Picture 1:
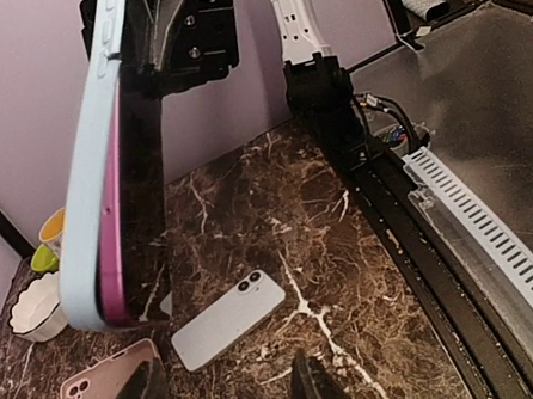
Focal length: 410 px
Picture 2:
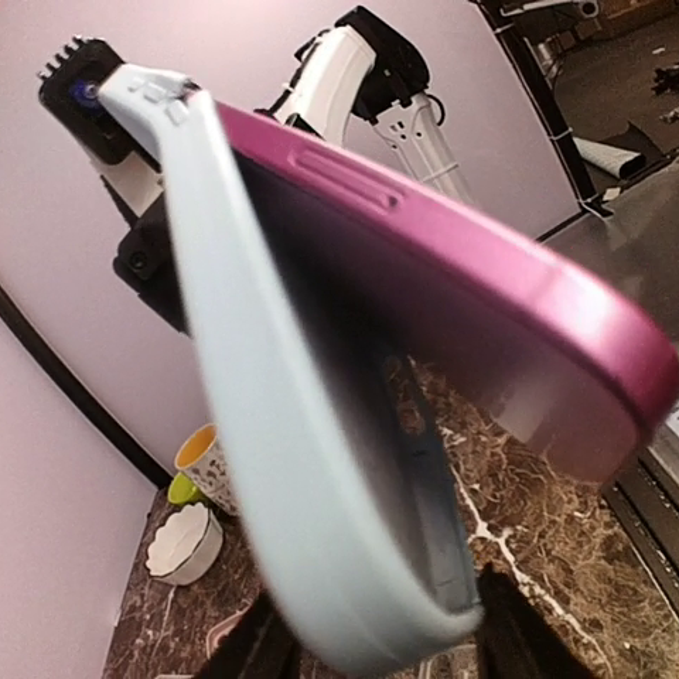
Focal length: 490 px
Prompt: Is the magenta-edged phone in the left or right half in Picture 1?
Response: Left

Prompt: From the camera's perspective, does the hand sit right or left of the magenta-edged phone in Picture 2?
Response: Left

